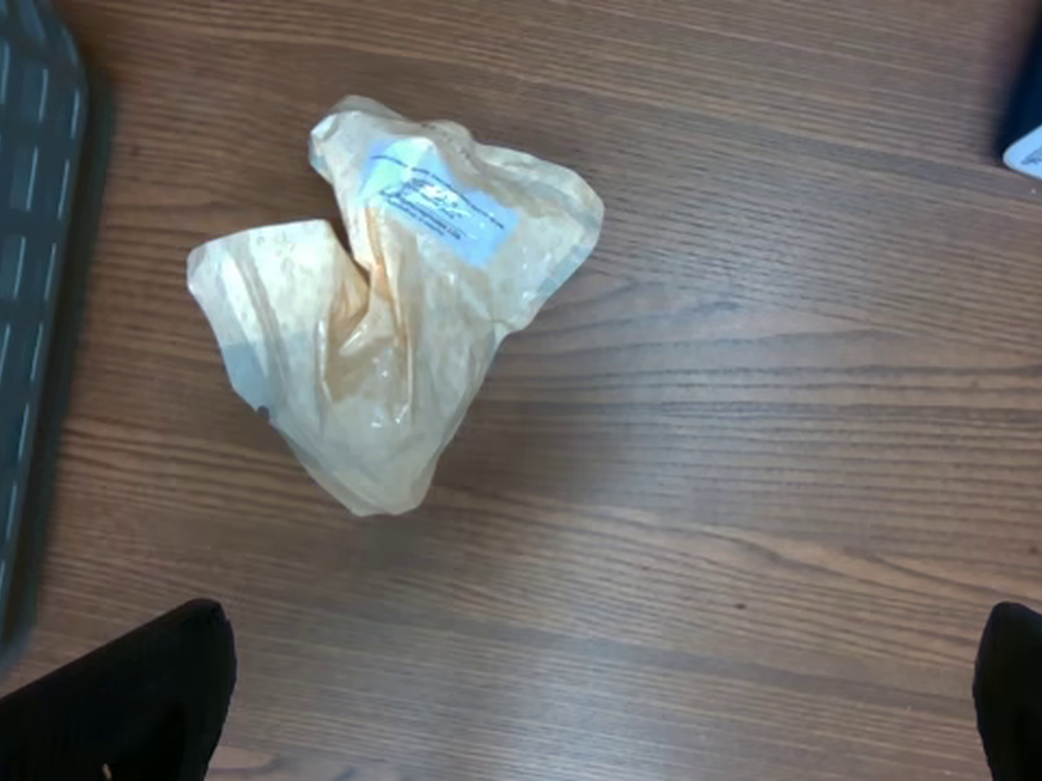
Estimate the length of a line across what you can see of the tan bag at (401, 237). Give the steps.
Real size ≈ 15.9 cm
Edges: (274, 423), (470, 137)
Apparent size = √((470 - 274)² + (423 - 137)²) = 347 px
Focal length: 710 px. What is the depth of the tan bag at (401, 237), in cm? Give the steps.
Depth = focal length · real size / apparent size = 710 · 15.9 / 347 = 32.5 cm
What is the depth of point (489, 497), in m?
0.37
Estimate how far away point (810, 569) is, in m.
0.39
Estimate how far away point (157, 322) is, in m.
0.36
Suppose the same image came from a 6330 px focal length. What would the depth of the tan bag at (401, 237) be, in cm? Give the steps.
Depth = focal length · real size / apparent size = 6330 · 15.9 / 347 = 290.0 cm
